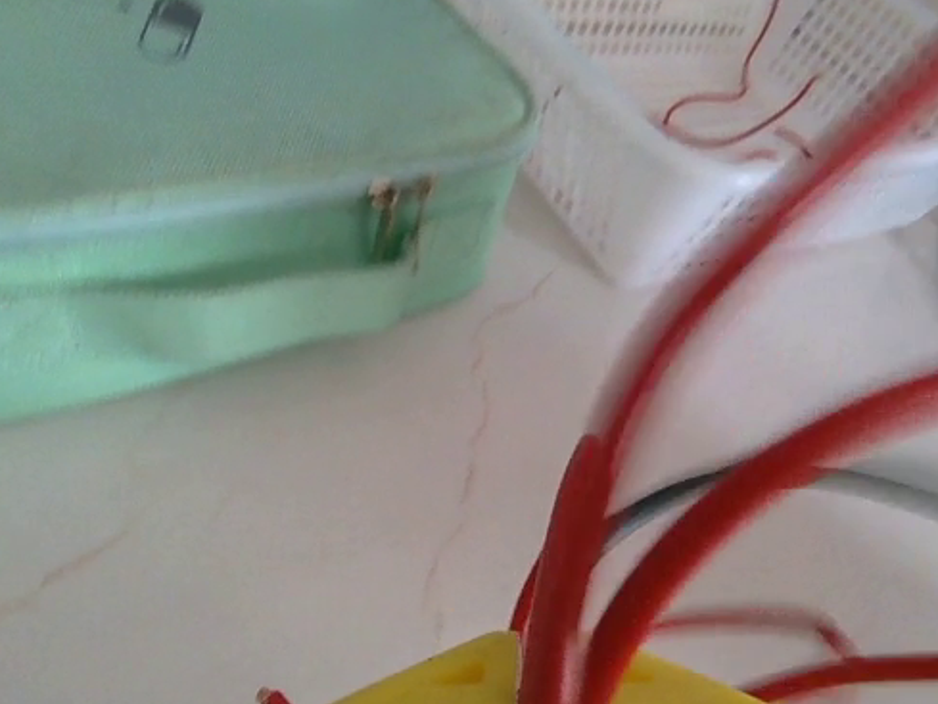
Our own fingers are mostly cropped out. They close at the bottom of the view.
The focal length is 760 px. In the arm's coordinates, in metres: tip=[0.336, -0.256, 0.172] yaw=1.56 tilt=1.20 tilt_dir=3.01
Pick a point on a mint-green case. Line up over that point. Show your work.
Mint-green case: pixel (206, 152)
Spot straight below the gripper: (545, 676)
Offset right in the picture ≈ -0.093 m
Offset up in the picture ≈ 0.182 m
Picture right, in the arm's axes = (cos(yaw), sin(yaw)) = (cos(1.56), sin(1.56)) = (0.011, 1.000)
Picture up, in the arm's axes = (-sin(yaw), cos(yaw)) = (-1.000, 0.011)
Move = offset right × picture right + offset up × picture up = -0.093 × (0.011, 1.000) + 0.182 × (-1.000, 0.011) = (-0.183, -0.091) m
Target = tip + move = (0.336, -0.256) + (-0.183, -0.091) = (0.153, -0.347) m
Distance to move = √((-0.183)² + (-0.091)²) = 0.204 m
Lined up before moving (within 0.02 m)? 0.204 ≥ 0.02, so no
